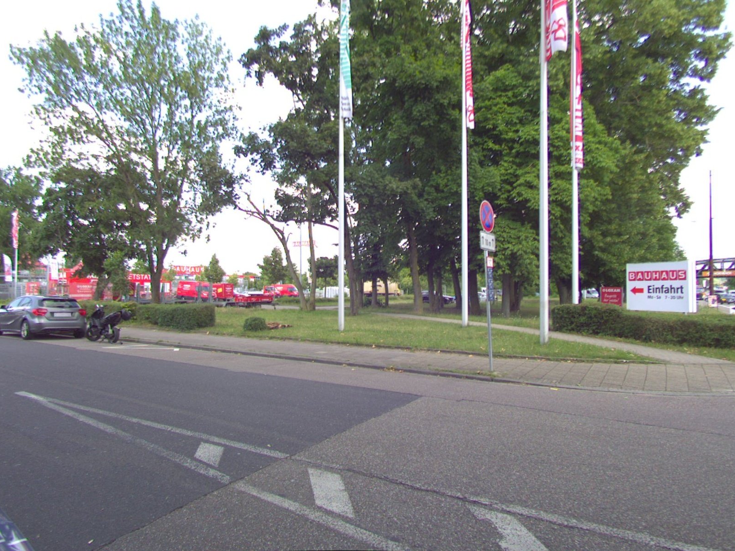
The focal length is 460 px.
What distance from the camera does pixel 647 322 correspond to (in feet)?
41.8

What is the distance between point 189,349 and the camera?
12.6 metres

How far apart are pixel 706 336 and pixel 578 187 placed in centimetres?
693

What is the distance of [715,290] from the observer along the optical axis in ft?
122

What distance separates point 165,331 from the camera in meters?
16.6

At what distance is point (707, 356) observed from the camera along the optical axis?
1058cm

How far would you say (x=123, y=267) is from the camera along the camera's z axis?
26667mm

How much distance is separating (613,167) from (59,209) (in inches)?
1358

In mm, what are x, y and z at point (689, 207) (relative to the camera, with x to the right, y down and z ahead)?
(30810, -6353, 45696)

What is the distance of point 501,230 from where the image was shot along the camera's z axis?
2037cm

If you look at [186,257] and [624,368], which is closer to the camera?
[624,368]

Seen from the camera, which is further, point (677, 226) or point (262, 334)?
point (677, 226)

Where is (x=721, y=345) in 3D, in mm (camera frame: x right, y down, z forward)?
(8451, 1618, 11426)

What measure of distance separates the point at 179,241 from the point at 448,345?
2529 cm

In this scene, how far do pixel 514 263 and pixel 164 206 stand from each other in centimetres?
2728

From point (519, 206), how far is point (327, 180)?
29.7ft

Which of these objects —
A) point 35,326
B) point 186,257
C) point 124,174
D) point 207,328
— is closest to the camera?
point 35,326

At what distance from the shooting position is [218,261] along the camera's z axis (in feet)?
206

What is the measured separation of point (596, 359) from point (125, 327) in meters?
17.0

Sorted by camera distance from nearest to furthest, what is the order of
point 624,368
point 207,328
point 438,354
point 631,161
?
point 624,368
point 438,354
point 207,328
point 631,161

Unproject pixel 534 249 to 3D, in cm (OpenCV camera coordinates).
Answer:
(693, -108, 1956)

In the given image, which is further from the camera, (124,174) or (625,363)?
(124,174)

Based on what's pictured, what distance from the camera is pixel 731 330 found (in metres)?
11.2
